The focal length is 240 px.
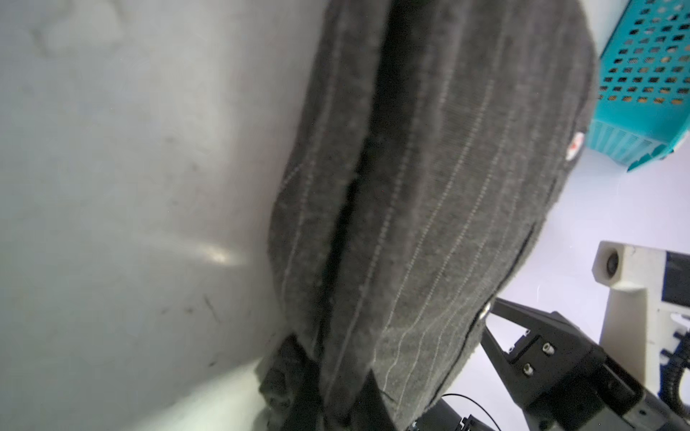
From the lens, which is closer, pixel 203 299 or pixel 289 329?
pixel 203 299

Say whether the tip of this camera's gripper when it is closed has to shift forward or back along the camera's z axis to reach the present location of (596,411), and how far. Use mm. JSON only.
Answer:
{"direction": "forward", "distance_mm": 55}

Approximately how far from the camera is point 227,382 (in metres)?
0.084

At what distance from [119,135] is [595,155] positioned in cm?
76.5

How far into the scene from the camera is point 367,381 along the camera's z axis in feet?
0.228

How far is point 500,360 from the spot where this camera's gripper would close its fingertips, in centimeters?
18.2

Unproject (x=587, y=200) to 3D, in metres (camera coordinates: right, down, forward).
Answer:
(0.542, -0.026, 0.529)

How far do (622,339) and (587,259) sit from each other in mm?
499

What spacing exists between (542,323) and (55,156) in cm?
26.3

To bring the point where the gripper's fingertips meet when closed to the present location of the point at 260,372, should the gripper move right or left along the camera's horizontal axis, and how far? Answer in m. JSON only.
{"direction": "left", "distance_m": 0.030}

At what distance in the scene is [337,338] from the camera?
0.223 ft

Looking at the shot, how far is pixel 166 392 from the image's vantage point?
0.223 feet

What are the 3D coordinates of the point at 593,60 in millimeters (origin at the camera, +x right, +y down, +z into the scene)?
(82, -46, 78)

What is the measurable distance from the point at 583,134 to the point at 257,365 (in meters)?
0.151

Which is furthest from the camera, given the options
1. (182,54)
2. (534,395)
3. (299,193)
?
(534,395)

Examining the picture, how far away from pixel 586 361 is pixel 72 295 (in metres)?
0.262

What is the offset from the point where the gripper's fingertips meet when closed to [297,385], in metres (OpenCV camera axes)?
(-0.015, 0.007, -0.006)

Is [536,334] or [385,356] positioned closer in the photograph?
[385,356]

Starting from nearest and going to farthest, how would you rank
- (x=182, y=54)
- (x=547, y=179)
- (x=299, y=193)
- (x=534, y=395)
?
(x=182, y=54), (x=299, y=193), (x=547, y=179), (x=534, y=395)

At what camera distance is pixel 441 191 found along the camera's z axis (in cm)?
6.3

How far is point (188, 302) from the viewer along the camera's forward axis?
61 millimetres

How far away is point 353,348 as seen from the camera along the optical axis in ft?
0.217

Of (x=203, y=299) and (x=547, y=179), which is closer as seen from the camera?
(x=203, y=299)

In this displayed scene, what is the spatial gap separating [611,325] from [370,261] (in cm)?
23.9

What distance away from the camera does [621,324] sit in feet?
0.564

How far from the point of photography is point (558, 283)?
559mm

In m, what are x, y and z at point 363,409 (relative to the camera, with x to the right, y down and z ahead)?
(0.006, 0.046, 0.061)
